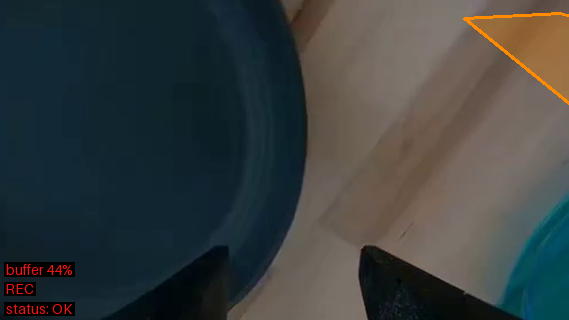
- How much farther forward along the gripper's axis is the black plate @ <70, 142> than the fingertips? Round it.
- 6 centimeters.
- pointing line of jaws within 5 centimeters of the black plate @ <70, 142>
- Nope.
